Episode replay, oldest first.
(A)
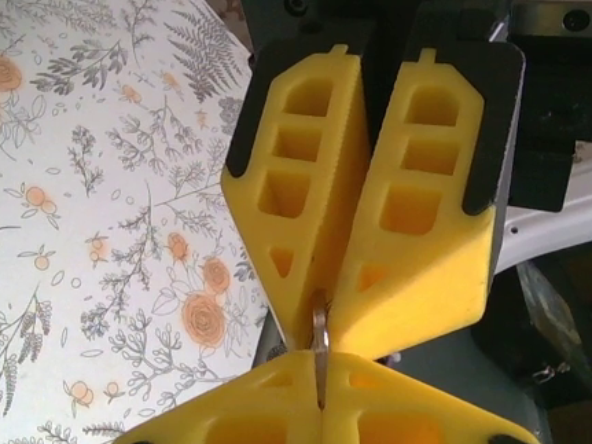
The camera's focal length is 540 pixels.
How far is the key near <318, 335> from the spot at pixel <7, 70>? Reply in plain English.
I get 33.4 centimeters.
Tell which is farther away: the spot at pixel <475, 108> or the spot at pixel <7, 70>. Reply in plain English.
I'd go with the spot at pixel <7, 70>.
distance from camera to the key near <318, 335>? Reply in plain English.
Roughly 9.9 centimeters from the viewpoint.
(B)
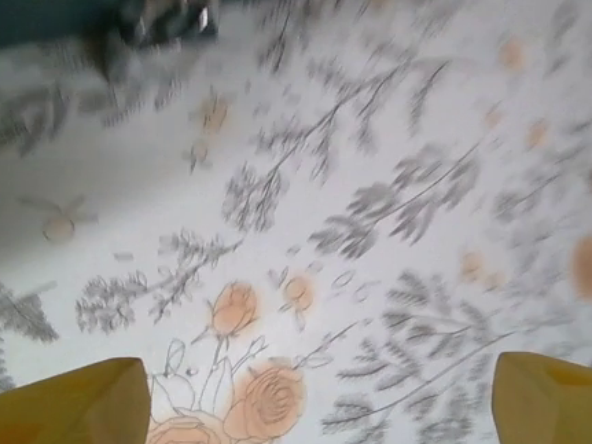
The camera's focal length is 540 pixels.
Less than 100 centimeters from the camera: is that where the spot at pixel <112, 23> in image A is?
yes
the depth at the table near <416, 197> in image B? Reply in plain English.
I'd estimate 24.2 centimeters.
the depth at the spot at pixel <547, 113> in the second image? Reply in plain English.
Its depth is about 29.6 centimeters.
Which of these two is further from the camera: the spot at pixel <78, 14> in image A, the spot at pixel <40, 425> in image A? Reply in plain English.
The spot at pixel <78, 14> in image A, it's more distant.
